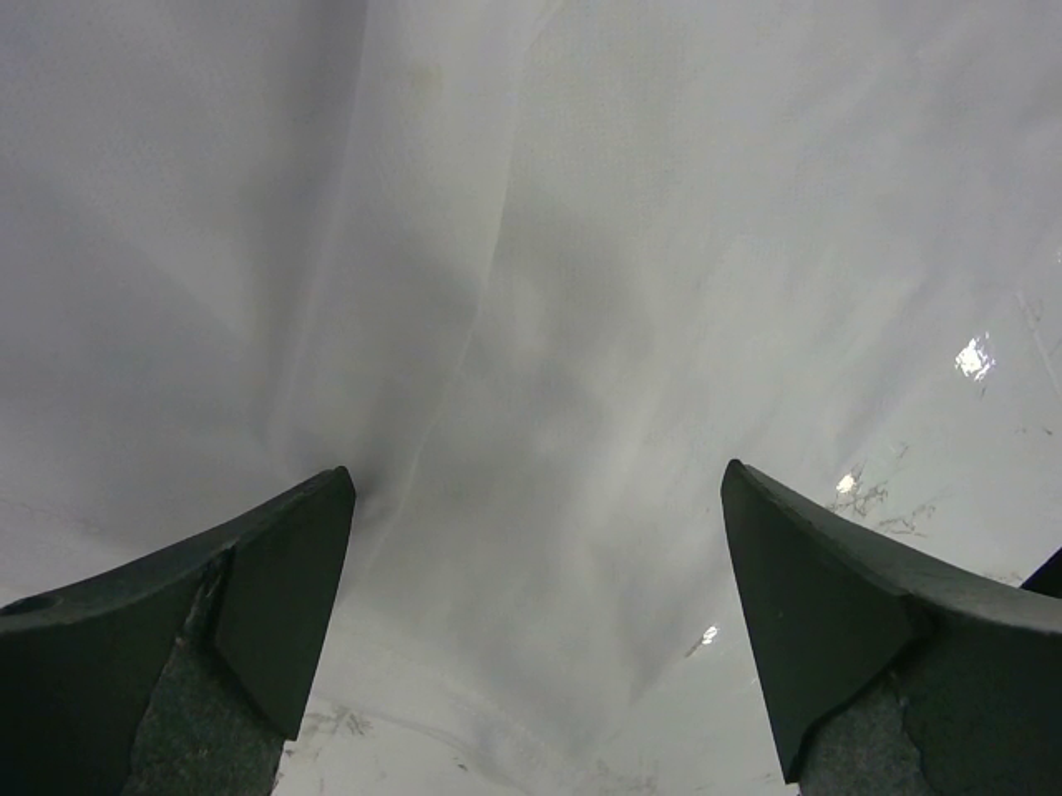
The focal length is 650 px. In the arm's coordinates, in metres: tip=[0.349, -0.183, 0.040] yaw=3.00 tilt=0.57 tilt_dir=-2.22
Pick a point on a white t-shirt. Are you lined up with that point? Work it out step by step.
White t-shirt: at (550, 332)
Going straight down, the gripper lands at: (500, 428)
Error right in the image ≈ 0.013 m
Error up in the image ≈ 0.026 m
Image right, in the arm's axes = (cos(yaw), sin(yaw)) = (cos(3.00), sin(3.00)) = (-0.990, 0.141)
Image up, in the arm's axes = (-sin(yaw), cos(yaw)) = (-0.141, -0.990)
Move = error right · image right + error up · image up = 0.013 · (-0.990, 0.141) + 0.026 · (-0.141, -0.990) = (-0.017, -0.024) m
Goal = tip + move = (0.349, -0.183) + (-0.017, -0.024) = (0.332, -0.207) m
Distance to move = √((-0.017)² + (-0.024)²) = 0.029 m
Lined up (within 0.02 m)? 0.029 ≥ 0.02, so no
